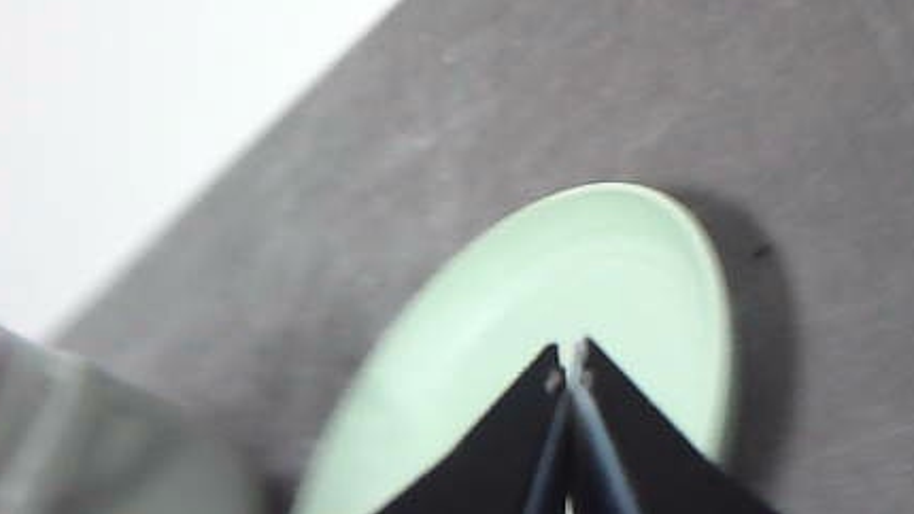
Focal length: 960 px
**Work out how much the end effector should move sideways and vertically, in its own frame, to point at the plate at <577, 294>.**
Right by 2 mm, down by 93 mm.

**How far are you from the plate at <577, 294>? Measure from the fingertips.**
About 217 mm.

